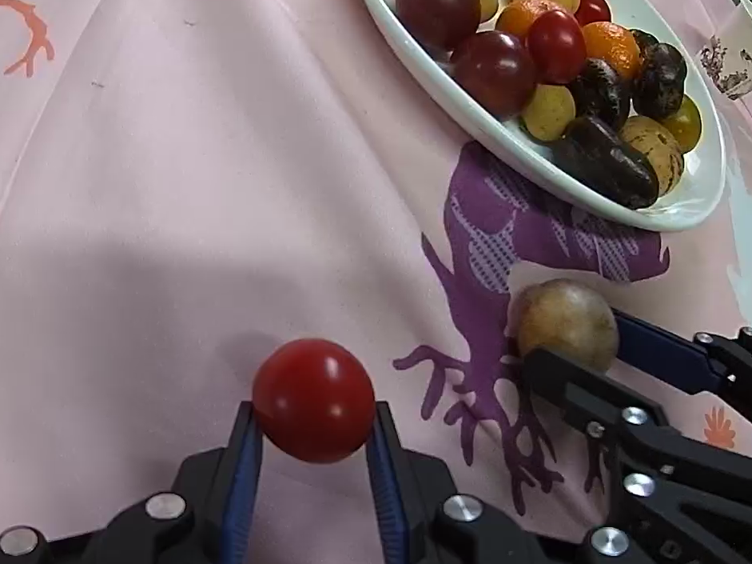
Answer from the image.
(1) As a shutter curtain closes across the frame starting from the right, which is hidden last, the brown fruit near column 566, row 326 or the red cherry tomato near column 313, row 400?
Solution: the red cherry tomato
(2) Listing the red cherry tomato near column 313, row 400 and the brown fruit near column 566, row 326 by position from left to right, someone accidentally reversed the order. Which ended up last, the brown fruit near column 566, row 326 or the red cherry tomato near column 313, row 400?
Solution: the red cherry tomato
